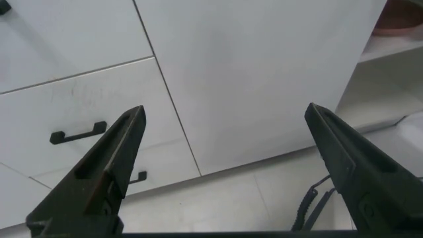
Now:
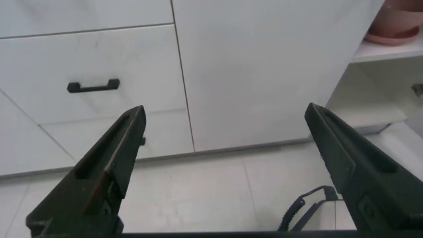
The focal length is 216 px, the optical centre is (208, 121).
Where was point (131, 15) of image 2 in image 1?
[103, 55]
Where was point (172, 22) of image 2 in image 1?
[152, 55]
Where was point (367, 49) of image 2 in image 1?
[374, 45]
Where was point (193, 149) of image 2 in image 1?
[199, 174]
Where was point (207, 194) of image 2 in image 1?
[220, 218]
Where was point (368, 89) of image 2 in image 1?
[377, 80]
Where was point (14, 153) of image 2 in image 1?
[11, 206]
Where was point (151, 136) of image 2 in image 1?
[151, 169]
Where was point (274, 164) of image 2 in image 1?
[287, 176]
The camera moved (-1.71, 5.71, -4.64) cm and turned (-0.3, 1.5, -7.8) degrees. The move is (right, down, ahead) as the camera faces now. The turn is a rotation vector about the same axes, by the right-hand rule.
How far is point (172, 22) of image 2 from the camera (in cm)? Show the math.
Same point in image 1: (152, 55)
Lens distortion: small
Corrected for the turn = (152, 55) rotated by (0.3, -1.5, 7.8) degrees = (156, 46)
Shift in y = 46 - 22 = 24 px
Pixels from centre = 46 - 121 = -75 px
Depth = (focal length × move down - pixels from centre × move ahead) / shift = (216 × 5.71 - (-75) × (-4.64)) / 24 = (1233.36 - 348) / 24 = 885.36 / 24 = 36.9 cm
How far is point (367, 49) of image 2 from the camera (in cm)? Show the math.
Same point in image 1: (374, 45)
Lens distortion: too large to triangulate
Estimated depth ≈ 51.8 cm
